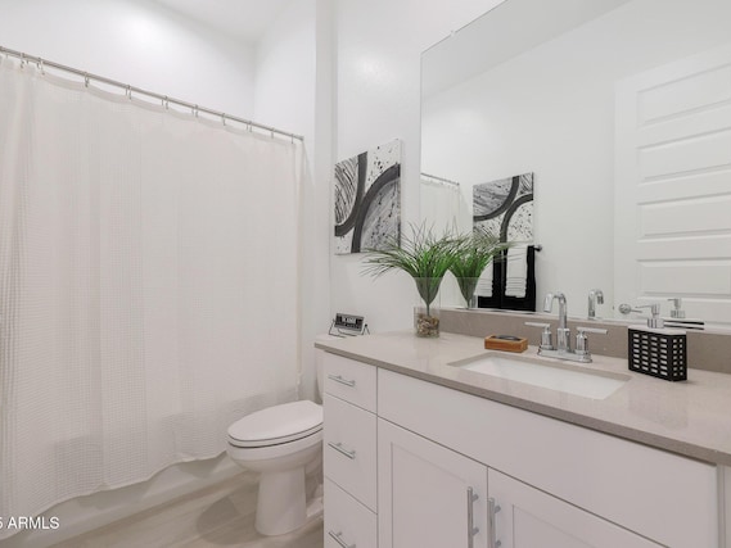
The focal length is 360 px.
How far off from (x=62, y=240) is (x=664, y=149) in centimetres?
216

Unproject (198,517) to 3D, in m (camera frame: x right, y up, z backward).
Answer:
(-0.77, -1.13, -1.69)

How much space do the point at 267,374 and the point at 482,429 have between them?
151 centimetres

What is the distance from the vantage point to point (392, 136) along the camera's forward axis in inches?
71.4

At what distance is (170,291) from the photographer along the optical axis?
176 cm

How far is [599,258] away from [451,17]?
1.20 m

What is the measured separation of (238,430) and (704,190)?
1807 millimetres

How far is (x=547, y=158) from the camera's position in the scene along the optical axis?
127cm

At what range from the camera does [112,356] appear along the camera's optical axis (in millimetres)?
1601

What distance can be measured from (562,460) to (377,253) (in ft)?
4.31

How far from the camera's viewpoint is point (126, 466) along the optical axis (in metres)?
1.65

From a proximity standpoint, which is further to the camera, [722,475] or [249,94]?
[249,94]

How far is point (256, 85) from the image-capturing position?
2.79 meters

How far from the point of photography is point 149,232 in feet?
5.62

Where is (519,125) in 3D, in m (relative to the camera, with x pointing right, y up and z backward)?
(0.58, 0.56, -1.34)

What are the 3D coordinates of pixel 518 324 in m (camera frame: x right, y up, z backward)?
(0.56, -0.18, -1.29)

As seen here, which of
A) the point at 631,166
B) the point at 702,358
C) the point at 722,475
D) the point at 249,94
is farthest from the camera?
the point at 249,94

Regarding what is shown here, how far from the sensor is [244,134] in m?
2.04

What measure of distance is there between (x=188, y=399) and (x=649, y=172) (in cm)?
208

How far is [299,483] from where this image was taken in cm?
163

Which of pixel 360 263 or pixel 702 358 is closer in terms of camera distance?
pixel 702 358

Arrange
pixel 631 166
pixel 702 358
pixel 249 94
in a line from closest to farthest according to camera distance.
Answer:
pixel 702 358 < pixel 631 166 < pixel 249 94

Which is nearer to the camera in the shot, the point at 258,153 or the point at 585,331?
the point at 585,331
